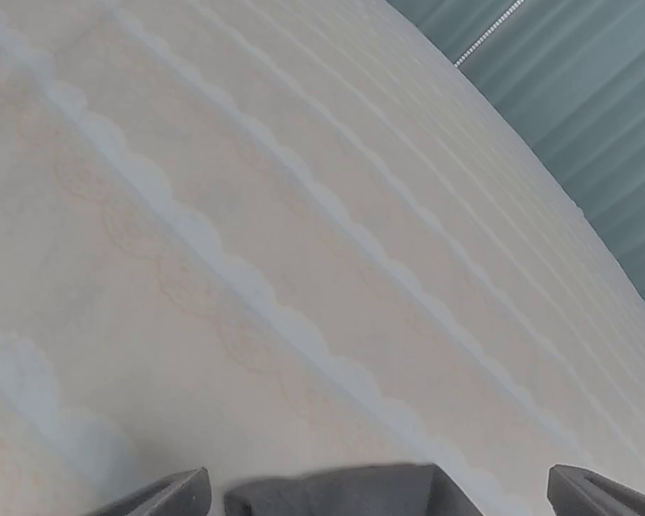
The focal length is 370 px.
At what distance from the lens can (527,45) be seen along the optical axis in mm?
1067

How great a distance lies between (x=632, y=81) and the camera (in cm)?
93.1

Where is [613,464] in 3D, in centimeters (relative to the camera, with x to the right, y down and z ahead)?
(24.2, 17.2, 22.1)

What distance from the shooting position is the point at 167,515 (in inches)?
2.70

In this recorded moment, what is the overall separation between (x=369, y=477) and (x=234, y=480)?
48 mm

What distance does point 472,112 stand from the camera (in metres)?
0.644

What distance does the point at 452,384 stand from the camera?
17.1 centimetres

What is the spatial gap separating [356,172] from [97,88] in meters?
0.152

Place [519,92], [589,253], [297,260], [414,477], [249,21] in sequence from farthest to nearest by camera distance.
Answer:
1. [519,92]
2. [589,253]
3. [249,21]
4. [297,260]
5. [414,477]

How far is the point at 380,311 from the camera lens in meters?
0.173

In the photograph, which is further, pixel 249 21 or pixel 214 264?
pixel 249 21

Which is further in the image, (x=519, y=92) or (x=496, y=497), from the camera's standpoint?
(x=519, y=92)

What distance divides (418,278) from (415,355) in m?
0.054

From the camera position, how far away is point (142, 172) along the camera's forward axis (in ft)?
0.469

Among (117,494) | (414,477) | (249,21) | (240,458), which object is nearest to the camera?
(117,494)

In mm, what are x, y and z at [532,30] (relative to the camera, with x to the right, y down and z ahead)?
(681, -803, 1036)

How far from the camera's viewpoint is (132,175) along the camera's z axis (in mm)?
140

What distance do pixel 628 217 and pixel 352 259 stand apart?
4.904ft

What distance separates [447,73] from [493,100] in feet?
1.977

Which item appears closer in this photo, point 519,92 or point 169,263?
point 169,263

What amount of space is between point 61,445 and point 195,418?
0.125 ft

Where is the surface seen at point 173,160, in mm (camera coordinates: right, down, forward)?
(-65, -42, 156)

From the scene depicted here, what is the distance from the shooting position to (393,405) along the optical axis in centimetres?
14.4
